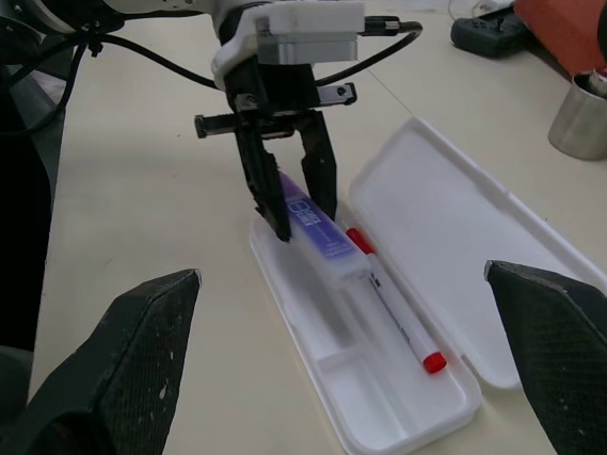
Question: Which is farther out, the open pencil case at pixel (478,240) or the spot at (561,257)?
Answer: open pencil case at pixel (478,240)

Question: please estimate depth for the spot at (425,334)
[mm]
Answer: 276

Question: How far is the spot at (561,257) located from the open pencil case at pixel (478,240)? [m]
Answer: 0.051

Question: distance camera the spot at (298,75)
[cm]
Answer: 24.8

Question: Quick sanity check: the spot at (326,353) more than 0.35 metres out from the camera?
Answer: Nope.

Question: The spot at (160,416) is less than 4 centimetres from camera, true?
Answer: Nope.

